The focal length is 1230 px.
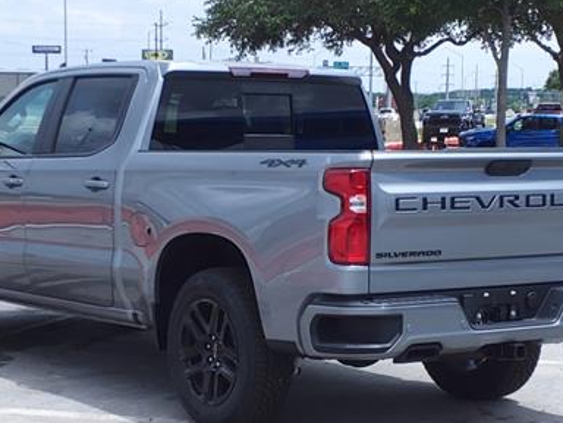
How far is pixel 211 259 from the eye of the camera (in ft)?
23.0

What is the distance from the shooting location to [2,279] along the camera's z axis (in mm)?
8388

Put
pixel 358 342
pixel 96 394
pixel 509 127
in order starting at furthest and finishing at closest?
pixel 509 127 → pixel 96 394 → pixel 358 342

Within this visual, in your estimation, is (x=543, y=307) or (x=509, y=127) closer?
(x=543, y=307)

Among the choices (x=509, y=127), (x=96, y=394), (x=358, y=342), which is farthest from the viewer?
(x=509, y=127)

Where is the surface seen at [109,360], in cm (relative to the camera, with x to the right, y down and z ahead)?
(-124, 107, 879)

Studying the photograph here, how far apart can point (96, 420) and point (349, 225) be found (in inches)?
83.9

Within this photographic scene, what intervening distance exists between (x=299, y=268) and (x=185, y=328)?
3.44ft

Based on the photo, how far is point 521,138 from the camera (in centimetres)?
4167

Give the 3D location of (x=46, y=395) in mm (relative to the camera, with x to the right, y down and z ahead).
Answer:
(-1482, 1159, 7680)

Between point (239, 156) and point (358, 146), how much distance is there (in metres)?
1.97

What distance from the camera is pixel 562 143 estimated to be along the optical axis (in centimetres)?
3954

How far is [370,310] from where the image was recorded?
587 cm

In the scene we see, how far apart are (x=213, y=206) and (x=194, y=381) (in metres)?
1.02

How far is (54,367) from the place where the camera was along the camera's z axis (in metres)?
8.53

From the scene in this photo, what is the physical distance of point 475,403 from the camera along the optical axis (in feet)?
24.9

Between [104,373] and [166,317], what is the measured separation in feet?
4.52

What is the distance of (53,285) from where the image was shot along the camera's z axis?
790cm

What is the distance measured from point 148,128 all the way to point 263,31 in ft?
126

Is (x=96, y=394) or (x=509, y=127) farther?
(x=509, y=127)

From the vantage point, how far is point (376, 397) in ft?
25.4

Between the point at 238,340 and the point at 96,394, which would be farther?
the point at 96,394

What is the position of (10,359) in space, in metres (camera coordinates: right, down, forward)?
(-1.96, 1.07, 8.83)
